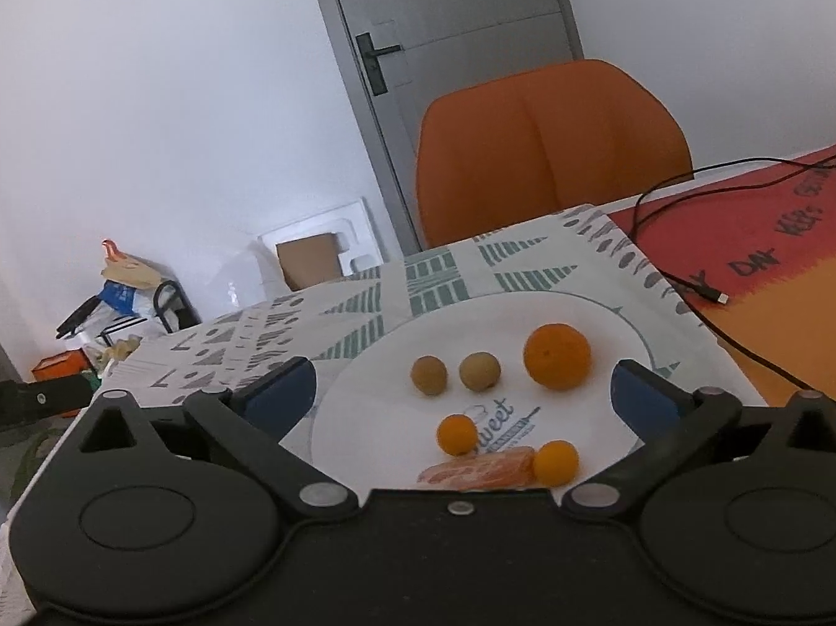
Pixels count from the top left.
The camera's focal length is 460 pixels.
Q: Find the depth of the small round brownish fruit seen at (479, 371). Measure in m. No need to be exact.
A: It's roughly 0.29 m from the lens.
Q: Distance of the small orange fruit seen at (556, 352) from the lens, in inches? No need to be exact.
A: I'd say 11 in.
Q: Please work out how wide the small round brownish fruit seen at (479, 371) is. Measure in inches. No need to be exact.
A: It's about 1 in across.
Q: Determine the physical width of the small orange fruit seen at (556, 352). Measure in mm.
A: Somewhere near 42 mm.
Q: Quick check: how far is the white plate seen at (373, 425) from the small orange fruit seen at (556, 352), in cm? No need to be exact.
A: roughly 13 cm
